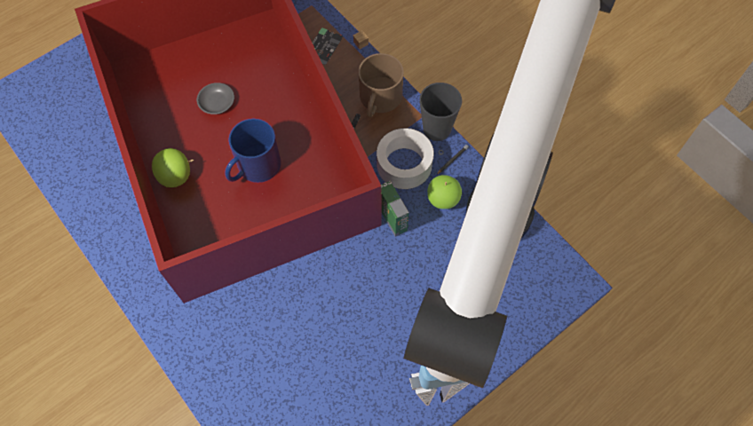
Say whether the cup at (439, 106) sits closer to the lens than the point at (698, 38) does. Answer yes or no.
yes
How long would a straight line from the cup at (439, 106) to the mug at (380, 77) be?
roughly 16 cm
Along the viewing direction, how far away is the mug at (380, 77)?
roughly 159 cm
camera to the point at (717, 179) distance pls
roughly 239 cm
